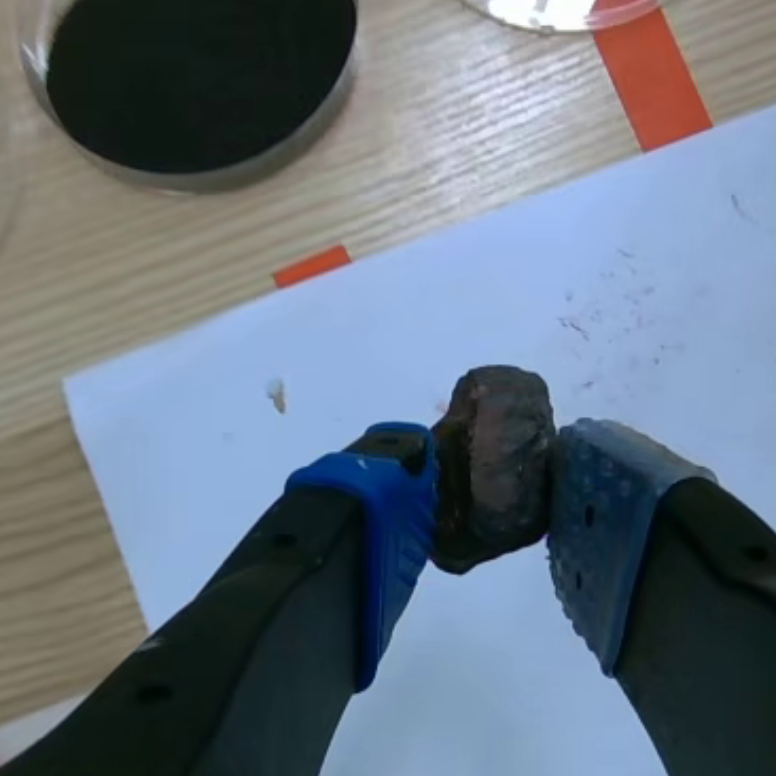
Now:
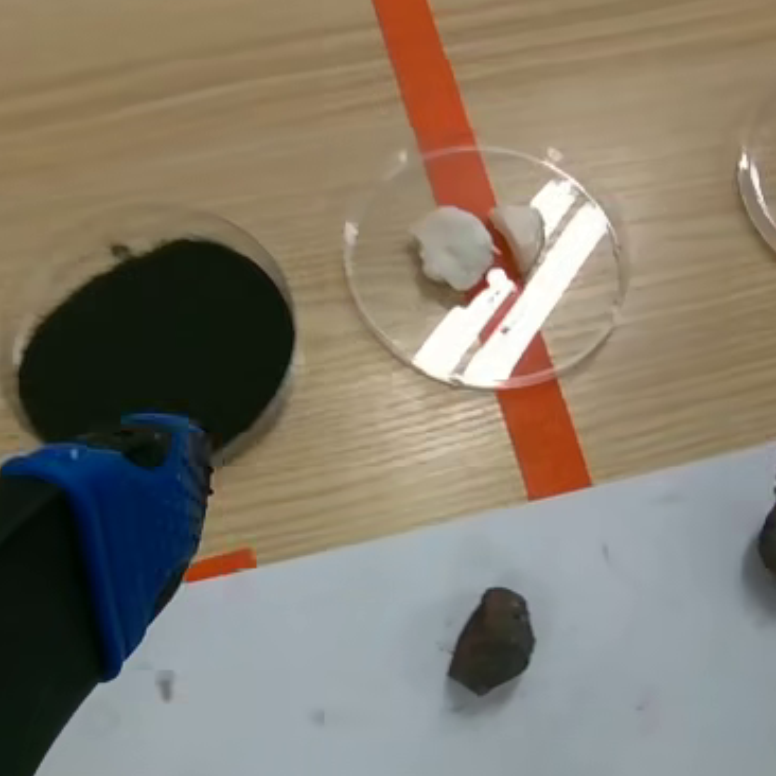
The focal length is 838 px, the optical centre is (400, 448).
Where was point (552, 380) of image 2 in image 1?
[655, 11]
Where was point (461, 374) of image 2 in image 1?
[543, 13]
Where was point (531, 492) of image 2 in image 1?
[644, 143]
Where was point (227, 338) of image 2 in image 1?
[277, 8]
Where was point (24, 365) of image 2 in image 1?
[50, 76]
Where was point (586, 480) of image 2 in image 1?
[705, 121]
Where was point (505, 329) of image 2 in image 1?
out of view
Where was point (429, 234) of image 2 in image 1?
out of view
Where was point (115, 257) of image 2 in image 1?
out of view
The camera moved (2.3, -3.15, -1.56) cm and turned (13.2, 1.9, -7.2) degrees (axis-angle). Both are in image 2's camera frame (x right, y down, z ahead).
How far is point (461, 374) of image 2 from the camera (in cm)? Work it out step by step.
Match in image 1: (543, 13)
Lens distortion: small
With the camera's turn undone = (543, 13) rotated by (-13.2, -1.9, 7.2) degrees = (541, 254)
Disparity in y = 254 - 374 = -120 px
Pixels from centre = 254 - 448 = -194 px
Depth = (focal length × move down - pixels from centre × move ahead) / disparity = (838 × (-3.15) - (-194) × (-1.56)) / (-120) = (-2639.7 - 302.64) / (-120) = -2942.34 / (-120) = 24.5 cm
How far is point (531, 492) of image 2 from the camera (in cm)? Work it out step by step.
Match in image 1: (644, 143)
Lens distortion: small
With the camera's turn undone = (644, 143) rotated by (-13.2, -1.9, 7.2) degrees = (625, 378)
Disparity in y = 378 - 492 = -114 px
Pixels from centre = 378 - 448 = -70 px
Depth = (focal length × move down - pixels from centre × move ahead) / disparity = (838 × (-3.15) - (-70) × (-1.56)) / (-114) = (-2639.7 - 109.2) / (-114) = -2748.9 / (-114) = 24.1 cm
